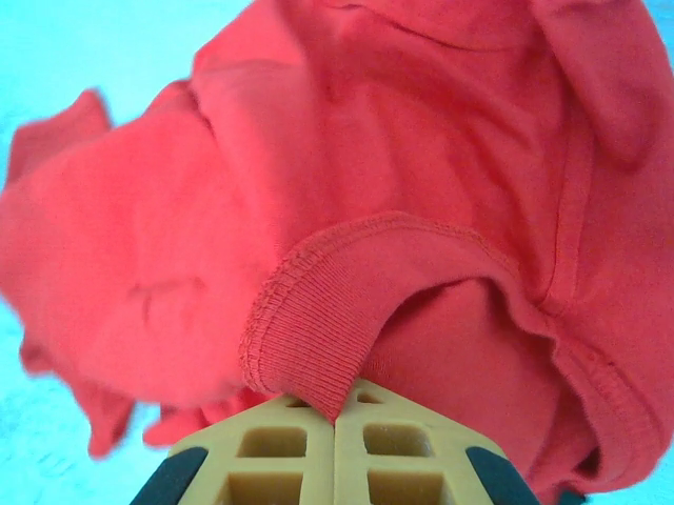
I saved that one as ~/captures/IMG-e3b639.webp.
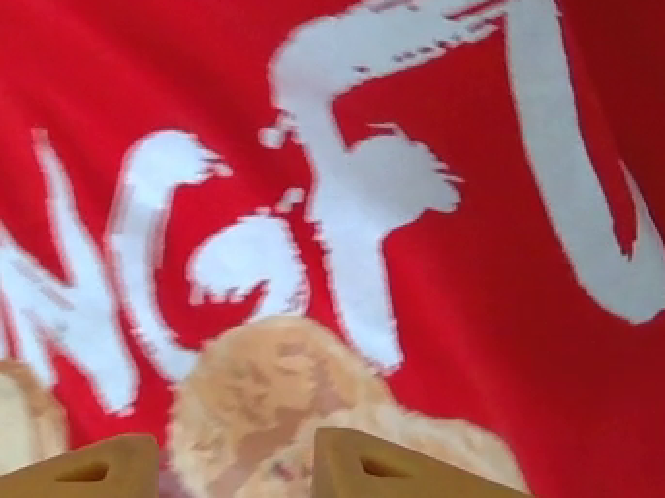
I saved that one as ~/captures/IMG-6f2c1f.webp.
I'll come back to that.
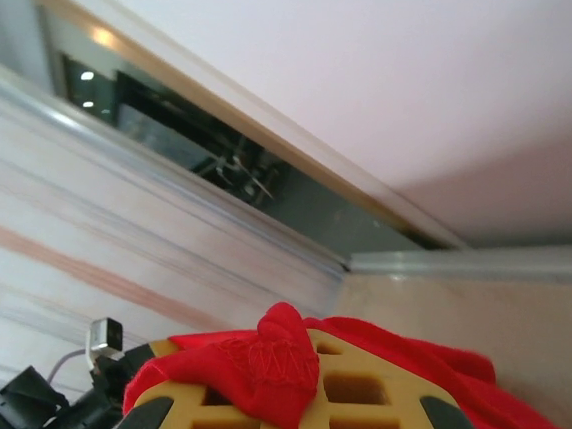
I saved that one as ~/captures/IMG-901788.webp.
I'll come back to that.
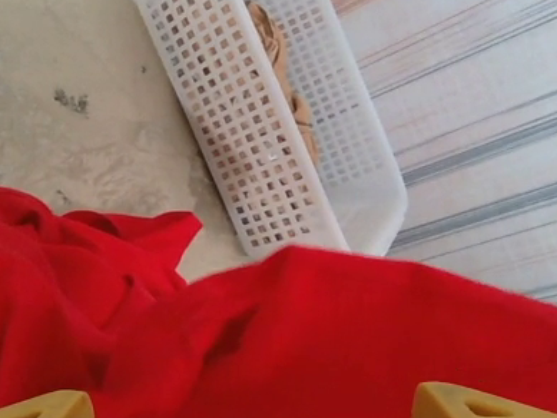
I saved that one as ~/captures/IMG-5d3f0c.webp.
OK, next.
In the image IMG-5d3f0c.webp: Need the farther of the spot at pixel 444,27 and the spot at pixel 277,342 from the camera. spot at pixel 444,27
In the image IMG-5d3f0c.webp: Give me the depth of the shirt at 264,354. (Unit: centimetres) 16.2
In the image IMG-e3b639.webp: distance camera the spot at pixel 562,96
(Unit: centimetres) 19.5
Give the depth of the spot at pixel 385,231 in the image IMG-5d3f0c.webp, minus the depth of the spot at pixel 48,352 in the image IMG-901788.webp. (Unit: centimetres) -17.0
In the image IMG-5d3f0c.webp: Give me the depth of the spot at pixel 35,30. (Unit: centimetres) 35.8
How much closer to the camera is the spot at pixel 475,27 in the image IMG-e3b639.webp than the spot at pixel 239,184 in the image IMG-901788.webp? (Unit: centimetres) 383.1
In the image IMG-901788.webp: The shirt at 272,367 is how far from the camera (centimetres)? 6.7
